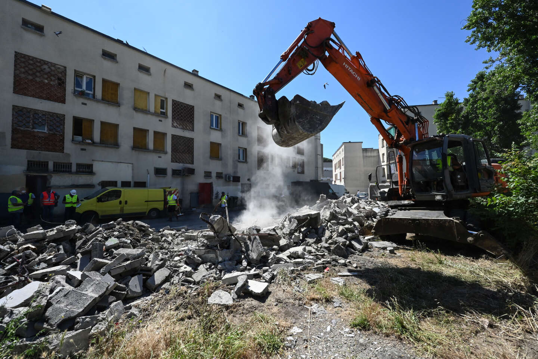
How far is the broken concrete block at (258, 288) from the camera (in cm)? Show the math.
Edges: (246, 286), (267, 290)
True size ≈ 35.4 cm
Apparent size = √((267 − 246)² + (290 − 286)²) = 21 px
Focal length ≈ 250 px
Distance = focal length × true size ÷ apparent size = 250 × 35.4 ÷ 21 = 421.4 cm
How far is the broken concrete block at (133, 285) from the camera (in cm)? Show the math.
Edges: (137, 274), (134, 297)
True size ≈ 36.4 cm
Apparent size = √((137 − 134)² + (297 − 274)²) = 23 px
Distance = focal length × true size ÷ apparent size = 250 × 36.4 ÷ 23 = 395.7 cm
